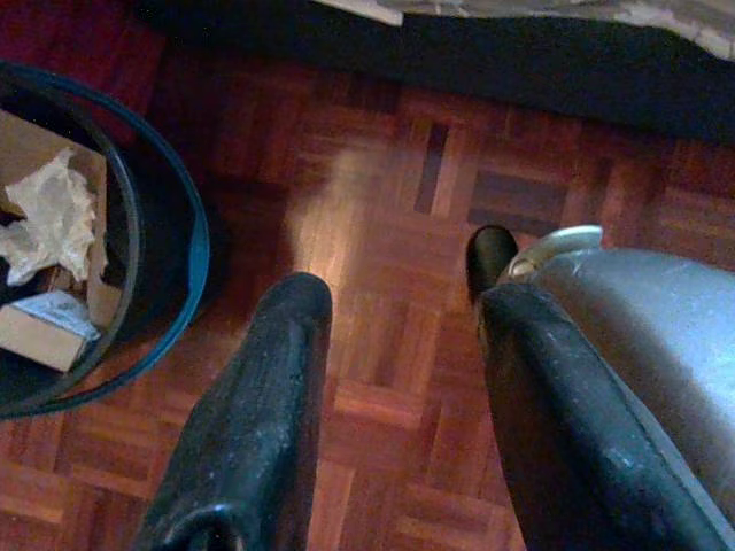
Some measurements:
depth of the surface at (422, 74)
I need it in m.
Approx. 0.582 m
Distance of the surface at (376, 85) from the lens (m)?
Approx. 0.633 m
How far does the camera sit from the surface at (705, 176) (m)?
Approx. 0.610 m
